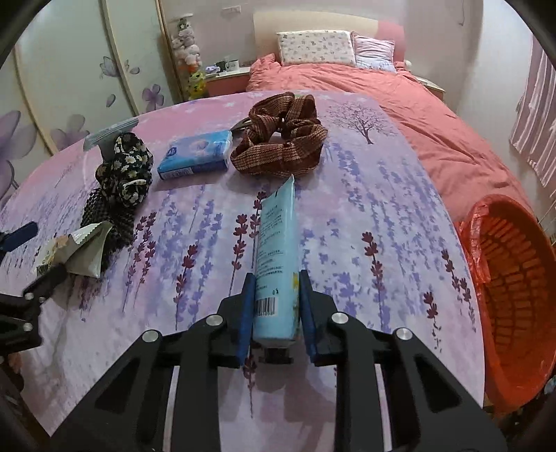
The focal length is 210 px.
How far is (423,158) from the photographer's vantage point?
0.589 meters

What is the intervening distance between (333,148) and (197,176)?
0.138 meters

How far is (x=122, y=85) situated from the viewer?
92.7 cm

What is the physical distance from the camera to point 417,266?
0.398 ft

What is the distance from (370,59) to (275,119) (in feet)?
6.355

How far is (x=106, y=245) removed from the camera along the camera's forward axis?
0.138 m

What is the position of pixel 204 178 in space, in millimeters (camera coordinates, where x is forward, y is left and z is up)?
(189, 69, 45)

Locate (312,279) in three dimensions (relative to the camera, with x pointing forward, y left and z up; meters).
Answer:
(0.124, -0.020, -0.032)

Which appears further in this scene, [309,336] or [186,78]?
[186,78]

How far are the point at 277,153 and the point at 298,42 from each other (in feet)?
5.976

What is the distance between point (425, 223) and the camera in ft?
0.464

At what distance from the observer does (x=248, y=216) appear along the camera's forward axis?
15.8 cm

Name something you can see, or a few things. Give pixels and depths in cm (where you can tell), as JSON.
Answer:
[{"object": "wardrobe", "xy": [69, 86]}, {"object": "blue tissue pack", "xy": [196, 154], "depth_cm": 18.3}, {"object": "light blue tube", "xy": [278, 250], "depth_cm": 11.3}, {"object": "red bag", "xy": [510, 296]}, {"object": "pink cover", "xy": [400, 104], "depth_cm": 89.2}, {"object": "brown plaid scrunchie", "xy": [281, 139]}]

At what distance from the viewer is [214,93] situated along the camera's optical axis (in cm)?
156.2

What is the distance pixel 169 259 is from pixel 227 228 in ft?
0.162

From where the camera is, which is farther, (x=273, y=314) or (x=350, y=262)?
(x=350, y=262)

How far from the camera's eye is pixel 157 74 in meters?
1.287

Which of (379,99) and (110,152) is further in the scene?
(379,99)
